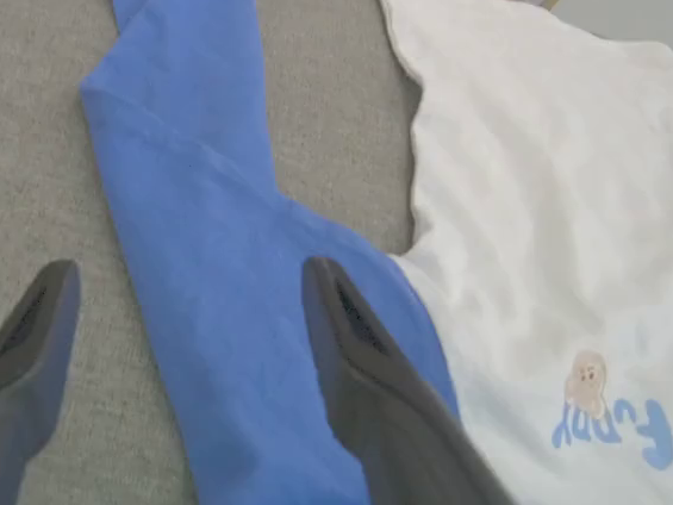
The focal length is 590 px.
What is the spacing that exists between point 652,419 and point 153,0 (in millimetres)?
265

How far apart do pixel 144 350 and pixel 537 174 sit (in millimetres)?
218

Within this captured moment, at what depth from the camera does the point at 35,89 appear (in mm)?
216

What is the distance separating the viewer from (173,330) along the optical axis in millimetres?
175

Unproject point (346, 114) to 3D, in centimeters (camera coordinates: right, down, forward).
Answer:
(0.4, -6.5, 28.7)

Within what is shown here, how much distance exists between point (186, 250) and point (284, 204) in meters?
0.043

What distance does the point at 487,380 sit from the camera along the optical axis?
21.8 centimetres

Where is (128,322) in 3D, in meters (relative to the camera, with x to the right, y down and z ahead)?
(-0.067, 0.023, 0.181)

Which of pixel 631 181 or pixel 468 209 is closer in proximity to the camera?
pixel 468 209

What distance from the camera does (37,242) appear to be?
0.181 meters

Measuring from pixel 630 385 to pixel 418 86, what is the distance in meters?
0.167

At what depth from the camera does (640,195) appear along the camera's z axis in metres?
0.345

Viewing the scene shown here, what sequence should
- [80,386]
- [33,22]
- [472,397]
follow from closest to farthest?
[80,386] < [472,397] < [33,22]

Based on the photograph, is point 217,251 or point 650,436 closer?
point 217,251

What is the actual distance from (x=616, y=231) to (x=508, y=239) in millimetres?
67

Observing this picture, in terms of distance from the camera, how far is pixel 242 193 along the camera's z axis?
209 millimetres

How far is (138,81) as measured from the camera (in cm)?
22.8

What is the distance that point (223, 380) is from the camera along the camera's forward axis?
0.554 feet

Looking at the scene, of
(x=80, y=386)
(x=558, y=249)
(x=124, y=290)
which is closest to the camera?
(x=80, y=386)

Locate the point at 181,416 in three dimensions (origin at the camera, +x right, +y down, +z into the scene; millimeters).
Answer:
(-45, 48, 168)

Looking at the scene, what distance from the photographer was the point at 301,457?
6.43 inches

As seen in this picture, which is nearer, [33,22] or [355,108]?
[33,22]

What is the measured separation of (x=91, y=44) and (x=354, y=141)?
0.129 metres
